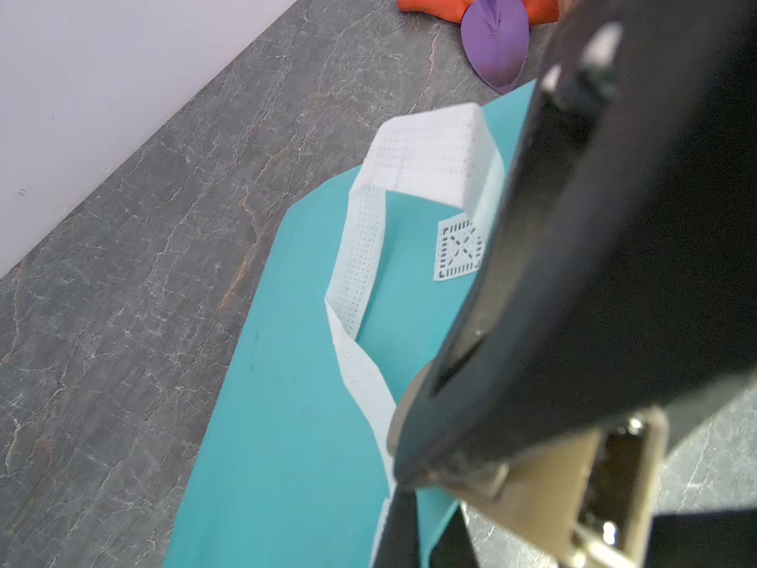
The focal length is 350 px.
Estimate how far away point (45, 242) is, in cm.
35.1
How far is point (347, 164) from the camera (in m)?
0.365
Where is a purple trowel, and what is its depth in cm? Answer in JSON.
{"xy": [496, 19], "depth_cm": 37.0}
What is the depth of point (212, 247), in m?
0.347
